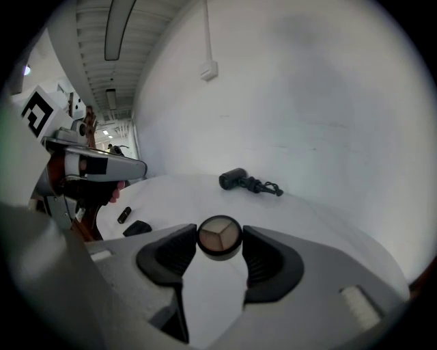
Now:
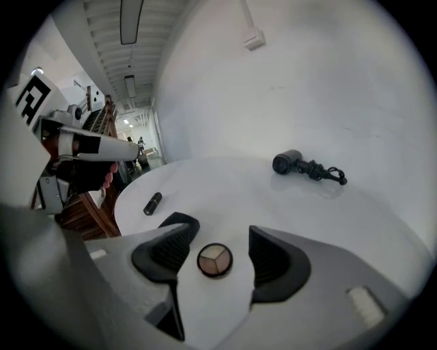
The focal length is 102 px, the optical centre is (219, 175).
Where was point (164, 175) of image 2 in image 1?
[135, 191]
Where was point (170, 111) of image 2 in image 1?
[147, 126]
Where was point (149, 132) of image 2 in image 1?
[129, 143]
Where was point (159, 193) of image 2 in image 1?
[129, 207]
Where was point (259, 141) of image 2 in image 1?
[215, 160]
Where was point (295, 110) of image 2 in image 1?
[239, 134]
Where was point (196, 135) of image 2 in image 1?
[169, 152]
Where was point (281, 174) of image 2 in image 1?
[226, 190]
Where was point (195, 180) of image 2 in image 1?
[158, 197]
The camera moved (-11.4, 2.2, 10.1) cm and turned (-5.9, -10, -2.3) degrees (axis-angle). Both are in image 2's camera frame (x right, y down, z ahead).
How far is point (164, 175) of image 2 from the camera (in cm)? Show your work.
In image 1: (135, 191)
Lens distortion: too large to triangulate
Depth: about 44.2 cm
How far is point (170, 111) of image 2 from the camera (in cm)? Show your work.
In image 1: (147, 126)
Lens distortion: too large to triangulate
Depth: about 139.7 cm
